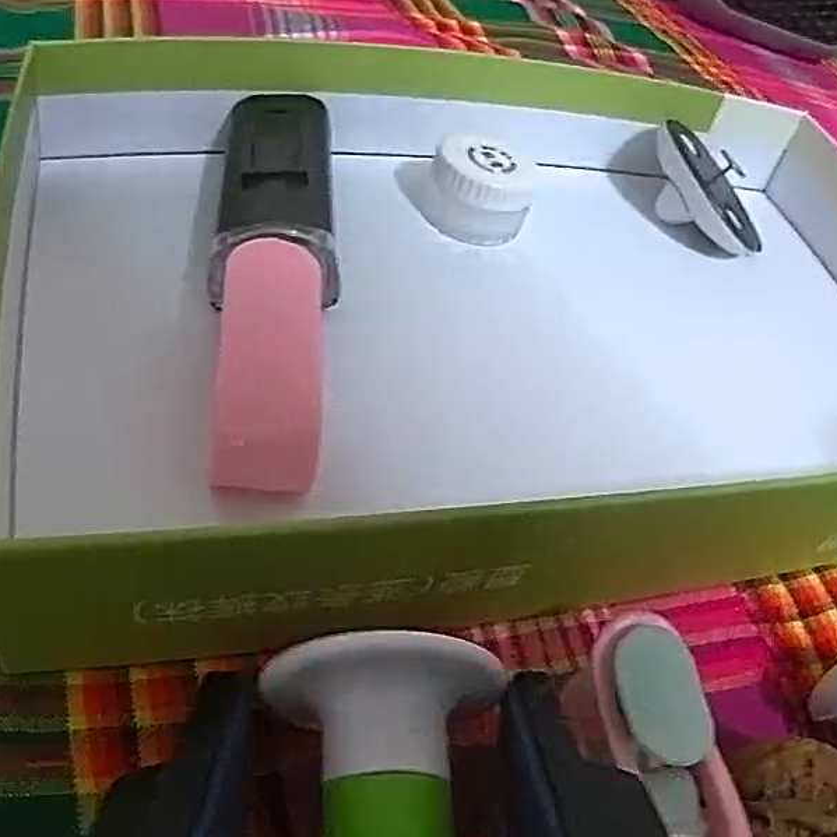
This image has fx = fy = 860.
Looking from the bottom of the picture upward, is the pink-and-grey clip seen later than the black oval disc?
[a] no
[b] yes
a
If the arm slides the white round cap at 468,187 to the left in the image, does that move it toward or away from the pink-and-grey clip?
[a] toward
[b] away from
b
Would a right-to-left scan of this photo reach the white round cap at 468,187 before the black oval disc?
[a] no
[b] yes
a
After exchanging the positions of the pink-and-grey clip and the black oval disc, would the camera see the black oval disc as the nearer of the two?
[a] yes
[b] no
a
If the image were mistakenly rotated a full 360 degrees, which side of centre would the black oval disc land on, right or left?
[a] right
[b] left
a
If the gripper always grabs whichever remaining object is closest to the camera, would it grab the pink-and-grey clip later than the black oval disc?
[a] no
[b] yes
a
